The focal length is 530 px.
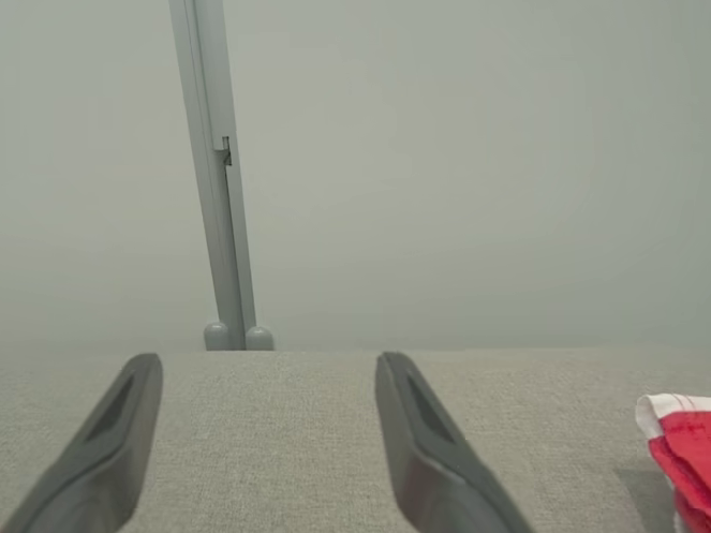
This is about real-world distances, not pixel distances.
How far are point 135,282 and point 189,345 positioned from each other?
0.409 ft

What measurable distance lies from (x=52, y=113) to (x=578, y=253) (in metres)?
0.69

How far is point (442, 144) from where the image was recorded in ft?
2.16

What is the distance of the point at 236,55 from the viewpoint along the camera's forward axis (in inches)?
24.60

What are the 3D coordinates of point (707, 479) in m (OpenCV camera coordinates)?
(0.142, 0.087, 0.232)

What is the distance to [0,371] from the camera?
403 millimetres

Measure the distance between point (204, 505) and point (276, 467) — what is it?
0.154 feet

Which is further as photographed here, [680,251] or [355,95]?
[680,251]

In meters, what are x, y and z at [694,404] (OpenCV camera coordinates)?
(0.157, 0.066, 0.271)

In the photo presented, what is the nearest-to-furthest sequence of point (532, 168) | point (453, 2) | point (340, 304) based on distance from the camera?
point (453, 2), point (532, 168), point (340, 304)

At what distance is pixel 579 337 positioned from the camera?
0.73 metres

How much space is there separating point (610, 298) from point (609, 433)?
1.393 ft

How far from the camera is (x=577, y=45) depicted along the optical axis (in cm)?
62.5

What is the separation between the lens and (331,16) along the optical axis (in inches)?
24.12

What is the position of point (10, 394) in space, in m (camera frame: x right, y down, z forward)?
(-0.267, 0.097, 0.362)

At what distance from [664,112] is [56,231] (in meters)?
0.76

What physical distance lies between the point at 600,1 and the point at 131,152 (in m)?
0.56

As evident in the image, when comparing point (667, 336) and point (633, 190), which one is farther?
point (667, 336)

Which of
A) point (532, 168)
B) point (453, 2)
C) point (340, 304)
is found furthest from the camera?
point (340, 304)

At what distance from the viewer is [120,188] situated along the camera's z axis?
0.68 metres

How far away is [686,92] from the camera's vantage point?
641 mm

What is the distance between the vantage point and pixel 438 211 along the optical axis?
2.248 feet

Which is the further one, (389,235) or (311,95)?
(389,235)
